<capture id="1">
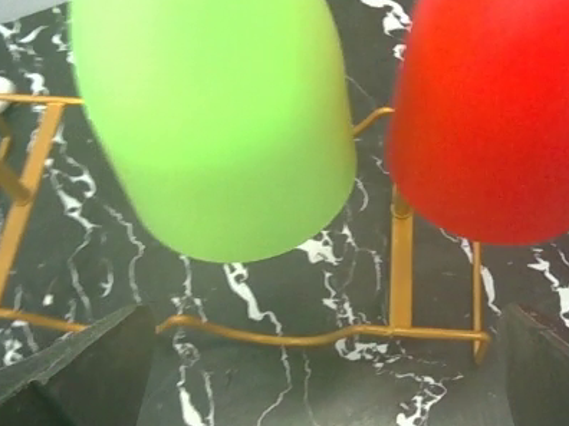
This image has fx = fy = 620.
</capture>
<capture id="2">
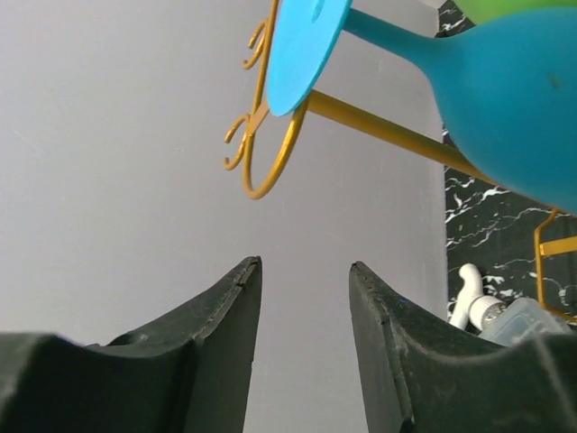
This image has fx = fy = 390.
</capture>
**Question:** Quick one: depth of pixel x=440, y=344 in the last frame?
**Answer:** 6.8 cm

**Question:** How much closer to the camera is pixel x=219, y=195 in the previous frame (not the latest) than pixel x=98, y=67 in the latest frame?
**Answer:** 23.3 cm

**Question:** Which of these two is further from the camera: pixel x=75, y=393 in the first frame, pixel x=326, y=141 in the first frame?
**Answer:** pixel x=326, y=141 in the first frame

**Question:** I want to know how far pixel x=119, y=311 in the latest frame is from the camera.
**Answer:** 35.4 cm

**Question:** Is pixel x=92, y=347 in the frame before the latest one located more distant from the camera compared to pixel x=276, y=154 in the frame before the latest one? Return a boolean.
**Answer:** false

